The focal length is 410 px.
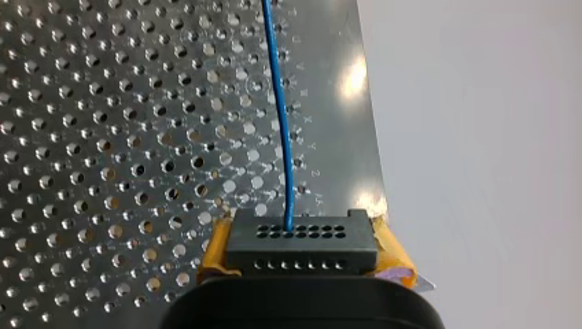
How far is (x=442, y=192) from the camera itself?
32.7 centimetres

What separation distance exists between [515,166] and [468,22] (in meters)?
0.121

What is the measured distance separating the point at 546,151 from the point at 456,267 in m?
0.122

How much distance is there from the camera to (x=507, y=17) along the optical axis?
33.5 centimetres

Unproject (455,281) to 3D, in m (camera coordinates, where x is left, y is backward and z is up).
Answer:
(-0.128, -0.327, -0.083)

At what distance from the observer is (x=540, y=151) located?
0.339m

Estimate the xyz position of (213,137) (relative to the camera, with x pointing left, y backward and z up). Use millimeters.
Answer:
(56, -292, 27)

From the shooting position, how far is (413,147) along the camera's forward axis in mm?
324

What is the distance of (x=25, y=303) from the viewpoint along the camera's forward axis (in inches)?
10.77

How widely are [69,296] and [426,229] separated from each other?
261mm

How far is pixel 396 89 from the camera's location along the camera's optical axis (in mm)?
321

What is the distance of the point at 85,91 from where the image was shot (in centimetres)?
28.5

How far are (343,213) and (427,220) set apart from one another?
0.073m

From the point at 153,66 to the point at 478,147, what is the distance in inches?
10.05

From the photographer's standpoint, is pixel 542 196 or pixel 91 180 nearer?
pixel 91 180

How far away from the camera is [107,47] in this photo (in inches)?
11.50

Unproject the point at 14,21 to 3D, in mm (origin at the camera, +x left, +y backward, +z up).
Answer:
(190, -282, 106)

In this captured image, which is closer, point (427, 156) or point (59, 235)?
point (59, 235)

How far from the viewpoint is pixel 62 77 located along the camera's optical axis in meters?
0.284

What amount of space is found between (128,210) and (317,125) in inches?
5.72

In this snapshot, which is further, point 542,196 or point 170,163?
point 542,196
